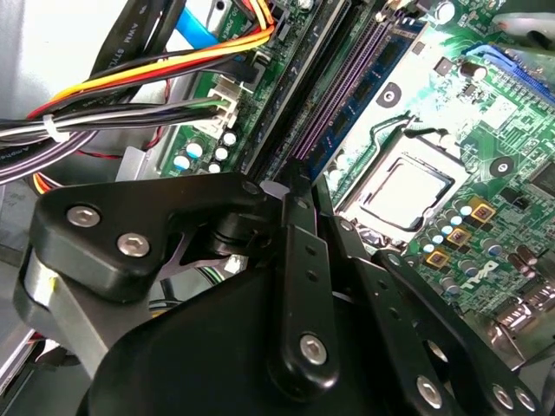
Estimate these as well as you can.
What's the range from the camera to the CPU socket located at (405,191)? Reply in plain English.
The depth at the CPU socket located at (405,191) is 17.9 centimetres.

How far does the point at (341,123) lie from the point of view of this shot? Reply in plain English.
The distance from the camera to the point at (341,123) is 15.5 centimetres.

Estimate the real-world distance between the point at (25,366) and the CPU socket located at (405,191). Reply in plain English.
Straight-line distance, the point at (25,366) to the CPU socket located at (405,191): 20.5 centimetres.

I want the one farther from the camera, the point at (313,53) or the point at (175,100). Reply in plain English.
Of the point at (313,53) and the point at (175,100), the more distant from the viewpoint is the point at (175,100).

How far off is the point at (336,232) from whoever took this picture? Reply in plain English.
The camera is separated from the point at (336,232) by 12.4 centimetres.

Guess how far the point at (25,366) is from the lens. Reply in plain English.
From the viewpoint of this photo, the point at (25,366) is 16.1 centimetres away.

